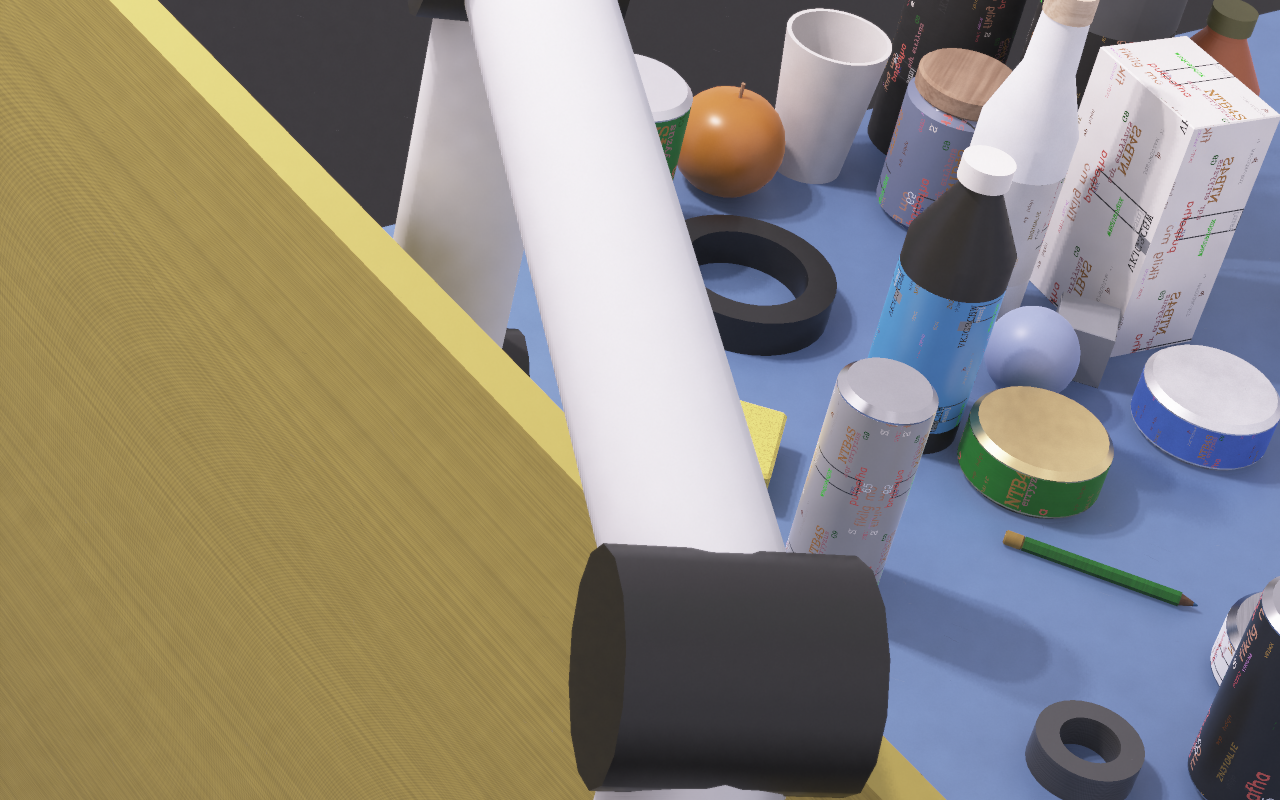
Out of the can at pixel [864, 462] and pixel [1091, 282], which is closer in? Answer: the can at pixel [864, 462]
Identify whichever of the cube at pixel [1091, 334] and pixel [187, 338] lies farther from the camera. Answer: the cube at pixel [1091, 334]
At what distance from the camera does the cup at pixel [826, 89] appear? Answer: roughly 5.6 feet
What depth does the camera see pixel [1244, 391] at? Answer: roughly 5.3 feet
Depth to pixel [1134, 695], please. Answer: roughly 4.6 feet
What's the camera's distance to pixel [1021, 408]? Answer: roughly 5.1 feet
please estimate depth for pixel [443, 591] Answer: roughly 3.5 feet
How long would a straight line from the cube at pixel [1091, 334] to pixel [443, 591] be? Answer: roughly 2.2 feet
